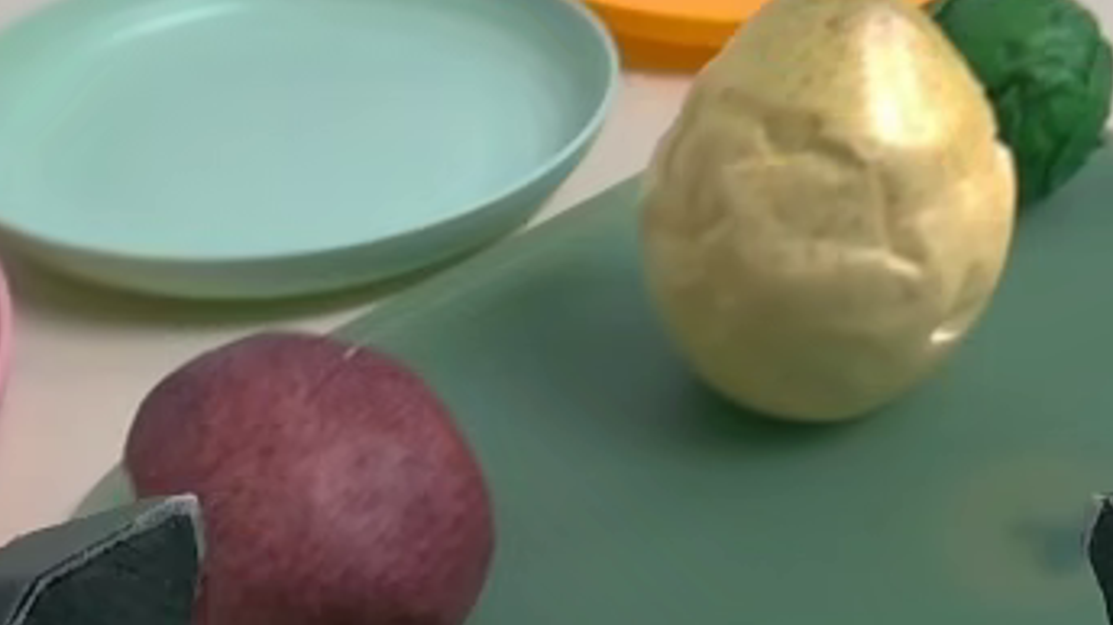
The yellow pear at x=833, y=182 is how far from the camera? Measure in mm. 221 millimeters
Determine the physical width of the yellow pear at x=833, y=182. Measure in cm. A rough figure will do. 7 centimeters
